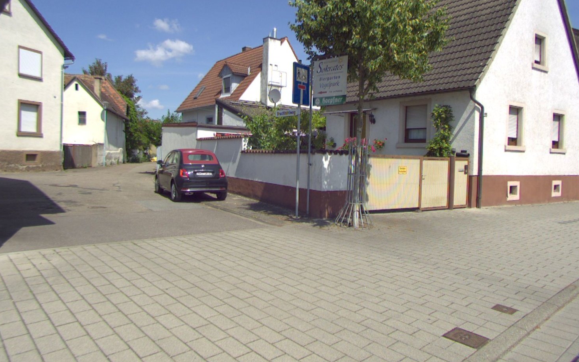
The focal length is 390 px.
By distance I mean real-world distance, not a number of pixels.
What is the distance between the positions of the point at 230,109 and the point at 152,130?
4507 millimetres

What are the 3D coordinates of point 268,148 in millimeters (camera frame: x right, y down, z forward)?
(-610, -885, 11166)

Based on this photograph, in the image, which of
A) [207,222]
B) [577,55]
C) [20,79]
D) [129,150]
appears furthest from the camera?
[129,150]

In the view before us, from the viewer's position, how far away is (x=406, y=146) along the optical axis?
1365cm

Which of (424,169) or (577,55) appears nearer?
(424,169)

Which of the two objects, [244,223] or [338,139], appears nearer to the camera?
[244,223]

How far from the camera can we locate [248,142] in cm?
1272

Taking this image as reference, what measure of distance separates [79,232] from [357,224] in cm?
534

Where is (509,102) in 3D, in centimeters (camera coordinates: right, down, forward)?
(711, -245, 1277)

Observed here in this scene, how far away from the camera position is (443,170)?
11.4 metres

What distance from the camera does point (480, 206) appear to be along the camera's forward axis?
1204cm

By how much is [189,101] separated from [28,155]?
13.0m

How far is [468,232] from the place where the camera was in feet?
26.6

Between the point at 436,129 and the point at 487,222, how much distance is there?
4309 millimetres

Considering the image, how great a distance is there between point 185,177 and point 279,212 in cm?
311

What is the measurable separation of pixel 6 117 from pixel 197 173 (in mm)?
13665

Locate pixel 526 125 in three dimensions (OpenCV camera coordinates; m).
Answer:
(8.01, -1.80, 13.42)

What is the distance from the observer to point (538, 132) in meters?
14.0

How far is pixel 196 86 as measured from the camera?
32.3 meters

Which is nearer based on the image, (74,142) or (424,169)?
(424,169)

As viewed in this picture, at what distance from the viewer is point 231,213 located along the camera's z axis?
9586 mm

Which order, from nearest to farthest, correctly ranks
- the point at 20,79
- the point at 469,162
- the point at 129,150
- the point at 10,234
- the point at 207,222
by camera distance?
the point at 10,234 → the point at 207,222 → the point at 469,162 → the point at 20,79 → the point at 129,150

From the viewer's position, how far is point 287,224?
8384 millimetres
